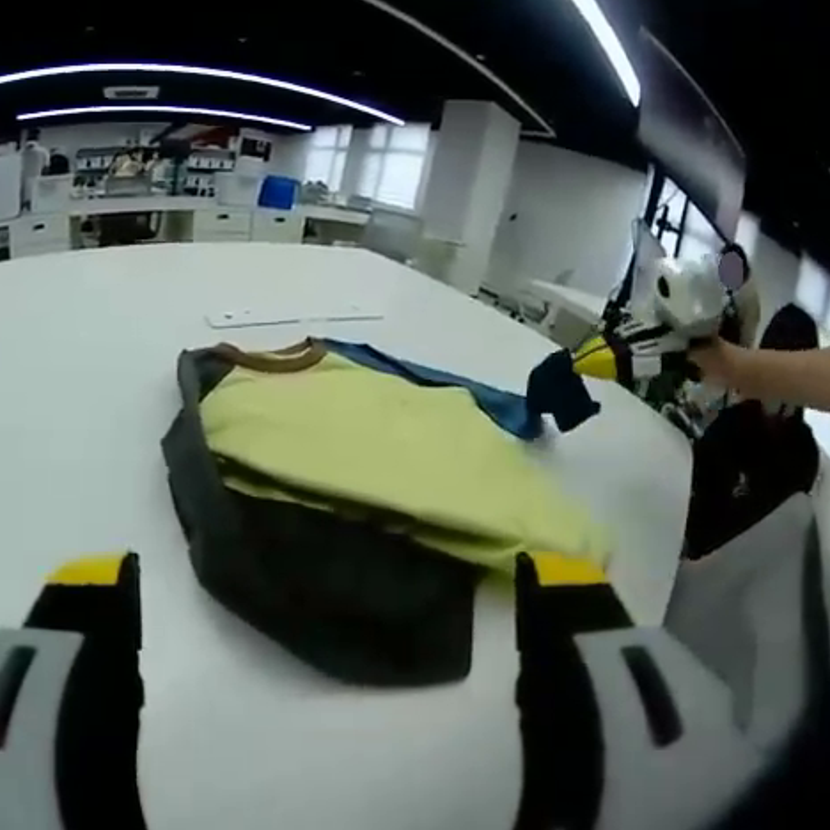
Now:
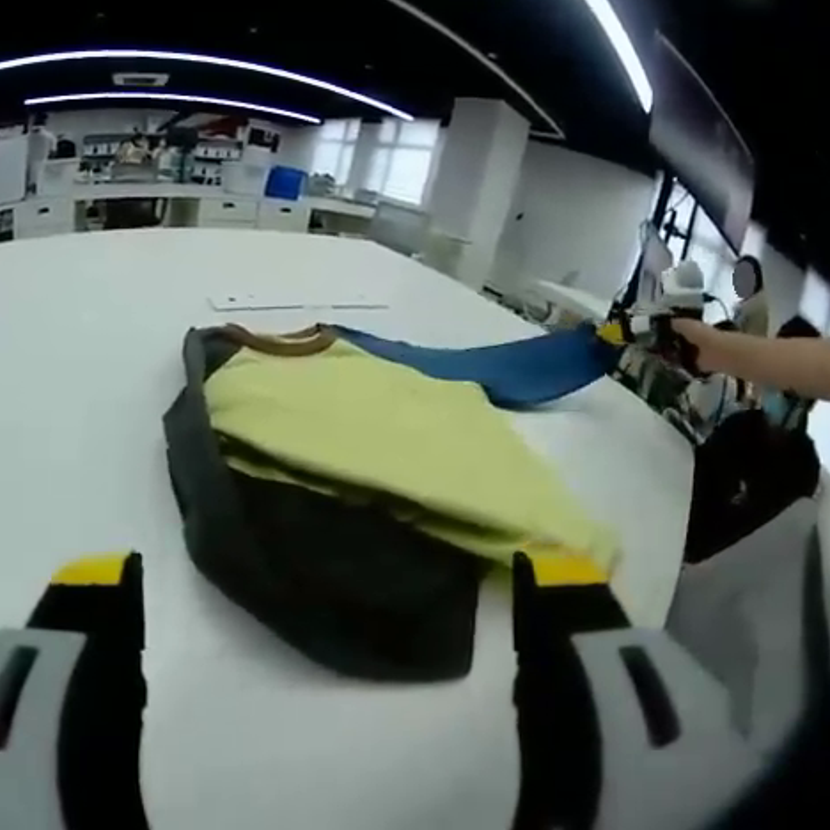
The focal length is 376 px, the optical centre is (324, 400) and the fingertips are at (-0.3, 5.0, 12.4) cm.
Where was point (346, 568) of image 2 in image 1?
[344, 581]
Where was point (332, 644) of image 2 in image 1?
[334, 653]
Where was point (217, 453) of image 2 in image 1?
[216, 474]
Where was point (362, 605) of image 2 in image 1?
[360, 616]
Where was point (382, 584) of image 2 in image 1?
[379, 595]
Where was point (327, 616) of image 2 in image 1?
[326, 627]
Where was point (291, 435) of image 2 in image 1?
[286, 453]
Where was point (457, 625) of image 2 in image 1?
[454, 631]
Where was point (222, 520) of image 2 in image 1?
[225, 540]
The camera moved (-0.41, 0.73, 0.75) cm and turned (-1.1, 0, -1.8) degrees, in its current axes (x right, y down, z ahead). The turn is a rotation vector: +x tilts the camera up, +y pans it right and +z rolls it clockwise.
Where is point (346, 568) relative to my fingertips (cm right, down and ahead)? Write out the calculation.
Same point in image 1: (344, 581)
Lens distortion: small
With the camera's turn undone = (344, 581) rotated by (1.1, 0, 1.8) degrees = (338, 573)
Disparity in x = 338 - 346 = -8 px, too small to triangulate
Estimated depth ≈ 17.9 cm
Right of the camera ≈ 1.1 cm
Down from the camera ≈ 8.6 cm
Offset = (right, down, depth) - fingertips = (1.1, 8.6, 17.9) - (-0.3, 5.0, 12.4) = (1.4, 3.6, 5.5) cm
Is that point where the fingertips would close? no
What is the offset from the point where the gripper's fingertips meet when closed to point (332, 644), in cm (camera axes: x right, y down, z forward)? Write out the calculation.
Same point in image 1: (334, 653)
Lens distortion: too large to triangulate
Estimated depth ≈ 15.1 cm
Right of the camera ≈ 0.4 cm
Down from the camera ≈ 11.6 cm
Offset = (right, down, depth) - fingertips = (0.4, 11.6, 15.1) - (-0.3, 5.0, 12.4) = (0.7, 6.6, 2.7) cm
Is that point where the fingertips would close? no
